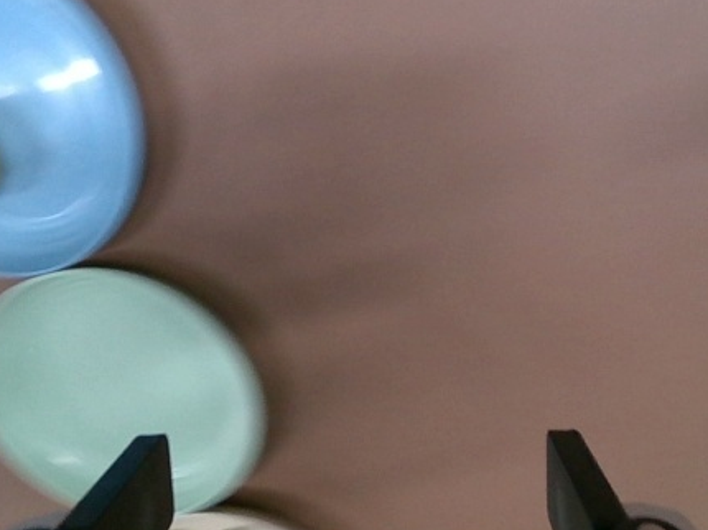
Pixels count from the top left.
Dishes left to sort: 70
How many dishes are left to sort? There are 70 dishes left to sort.
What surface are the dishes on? A plain brown surface
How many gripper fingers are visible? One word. Two
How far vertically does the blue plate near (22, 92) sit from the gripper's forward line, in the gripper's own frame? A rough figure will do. up by 10 cm
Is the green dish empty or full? The green dish is empty.
